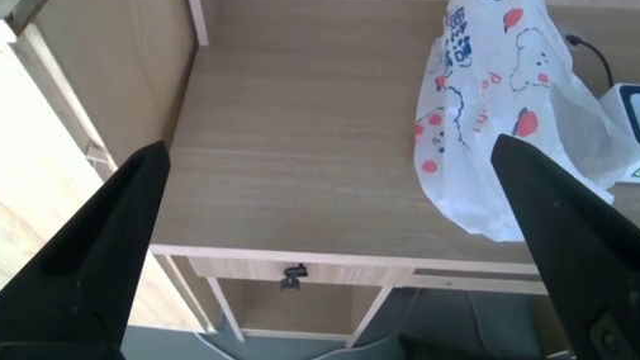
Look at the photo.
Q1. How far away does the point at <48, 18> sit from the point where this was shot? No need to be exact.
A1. Close to 29 centimeters.

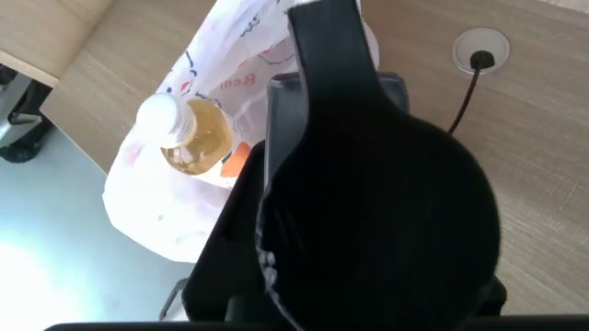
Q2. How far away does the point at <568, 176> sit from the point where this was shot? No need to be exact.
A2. Close to 28 centimeters.

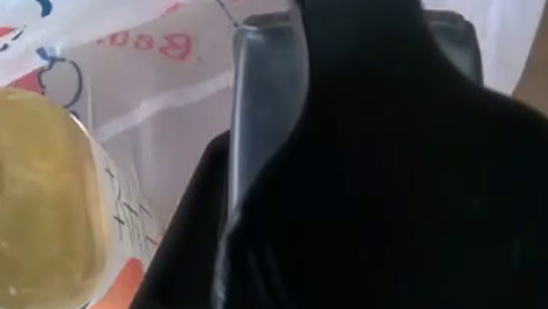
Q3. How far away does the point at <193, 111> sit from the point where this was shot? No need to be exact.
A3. Close to 26 centimeters.

